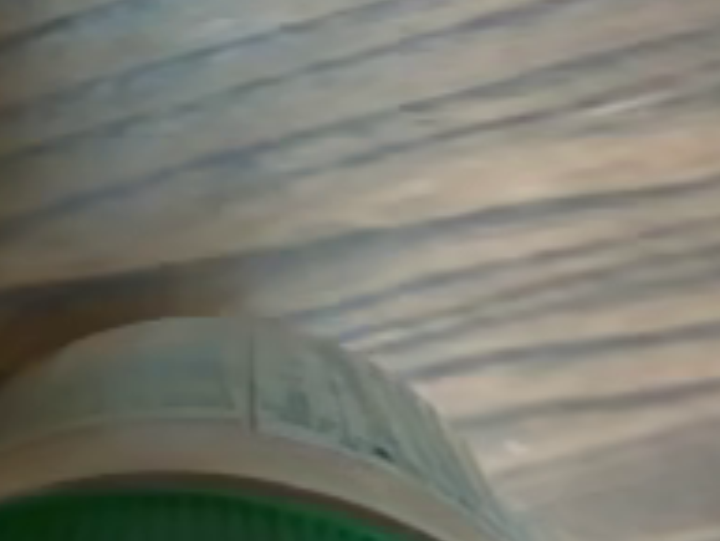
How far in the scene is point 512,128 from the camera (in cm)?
17.4

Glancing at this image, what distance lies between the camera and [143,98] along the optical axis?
0.16m

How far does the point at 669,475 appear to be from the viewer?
0.20 m

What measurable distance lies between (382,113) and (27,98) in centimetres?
4.8

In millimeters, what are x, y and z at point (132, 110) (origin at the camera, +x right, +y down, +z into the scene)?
(-30, -21, 156)

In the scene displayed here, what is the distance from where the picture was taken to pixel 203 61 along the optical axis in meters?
0.16

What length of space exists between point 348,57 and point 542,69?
0.03m

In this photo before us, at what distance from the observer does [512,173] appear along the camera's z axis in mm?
176

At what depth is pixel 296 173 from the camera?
16.6 centimetres

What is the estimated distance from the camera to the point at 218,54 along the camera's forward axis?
158mm

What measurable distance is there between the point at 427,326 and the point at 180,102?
4.9 cm

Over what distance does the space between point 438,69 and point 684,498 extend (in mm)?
82

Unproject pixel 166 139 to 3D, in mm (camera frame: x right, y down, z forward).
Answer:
(-26, -17, 159)

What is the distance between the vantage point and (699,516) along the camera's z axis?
0.20m

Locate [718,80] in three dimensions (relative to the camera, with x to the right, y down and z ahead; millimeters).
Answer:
(49, -27, 182)

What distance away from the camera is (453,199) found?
17.4cm
